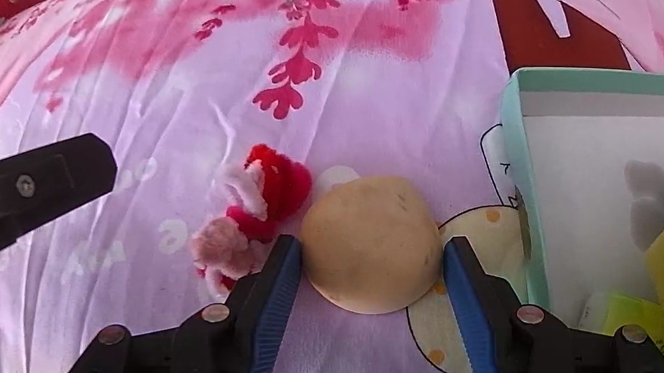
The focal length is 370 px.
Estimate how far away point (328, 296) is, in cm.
11.4
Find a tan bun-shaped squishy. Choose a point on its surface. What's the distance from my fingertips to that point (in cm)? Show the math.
Where the fingertips would meet: at (371, 248), depth ≈ 12.9 cm
Tan bun-shaped squishy: at (370, 239), depth ≈ 11.3 cm
Ahead = object depth - fingertip depth = 11.3 - 12.9 = -1.6 cm
Right of the fingertips ≈ -0.1 cm
Down from the fingertips ≈ -0.8 cm
Total distance = √(ahead² + right² + down²) = √((-1.6)² + (-0.1)² + (-0.8)²) = 1.8 cm
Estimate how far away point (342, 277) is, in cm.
11.0
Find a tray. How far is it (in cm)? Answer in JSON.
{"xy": [599, 145], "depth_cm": 14.3}
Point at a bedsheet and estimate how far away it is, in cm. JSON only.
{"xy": [360, 56], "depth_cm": 17.7}
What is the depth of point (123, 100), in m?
0.173
